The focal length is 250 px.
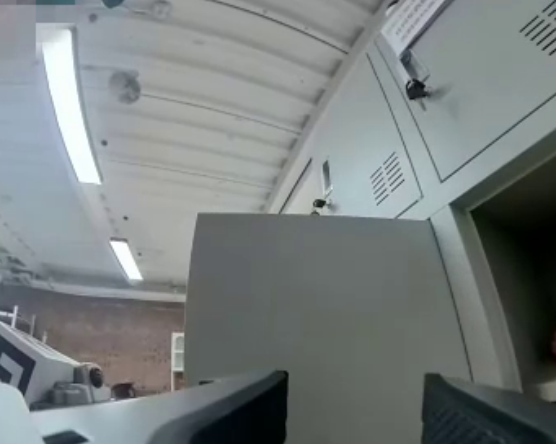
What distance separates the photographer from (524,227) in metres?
0.279

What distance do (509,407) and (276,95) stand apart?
6.388 ft

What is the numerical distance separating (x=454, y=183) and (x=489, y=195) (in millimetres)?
42

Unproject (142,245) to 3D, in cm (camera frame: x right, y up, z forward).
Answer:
(-196.8, -29.7, 357.4)

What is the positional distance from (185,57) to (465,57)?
1.745 metres

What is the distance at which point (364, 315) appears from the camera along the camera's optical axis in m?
0.182

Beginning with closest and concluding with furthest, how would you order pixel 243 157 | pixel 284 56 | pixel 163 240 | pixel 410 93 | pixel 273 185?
pixel 410 93 → pixel 284 56 → pixel 243 157 → pixel 273 185 → pixel 163 240

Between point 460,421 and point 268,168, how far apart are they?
2394 mm

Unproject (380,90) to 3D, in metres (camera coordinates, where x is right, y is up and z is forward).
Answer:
(0.173, 0.247, 0.403)

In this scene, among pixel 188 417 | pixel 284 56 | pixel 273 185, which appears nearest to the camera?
pixel 188 417

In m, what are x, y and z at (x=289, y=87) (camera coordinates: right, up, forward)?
(0.041, 0.940, 1.674)

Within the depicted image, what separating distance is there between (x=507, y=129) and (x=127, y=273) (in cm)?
427.3

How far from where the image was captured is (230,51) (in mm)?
1475

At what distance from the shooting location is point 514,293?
0.190m

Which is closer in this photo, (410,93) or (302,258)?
(302,258)

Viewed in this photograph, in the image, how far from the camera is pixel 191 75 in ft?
5.290

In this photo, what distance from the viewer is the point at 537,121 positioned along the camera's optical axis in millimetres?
137

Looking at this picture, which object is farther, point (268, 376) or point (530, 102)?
point (530, 102)

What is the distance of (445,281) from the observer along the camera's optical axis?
208mm

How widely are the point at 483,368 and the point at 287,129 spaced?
2.044 metres

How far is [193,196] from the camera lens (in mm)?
2709

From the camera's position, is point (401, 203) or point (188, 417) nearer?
point (188, 417)

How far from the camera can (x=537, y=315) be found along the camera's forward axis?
0.203 metres
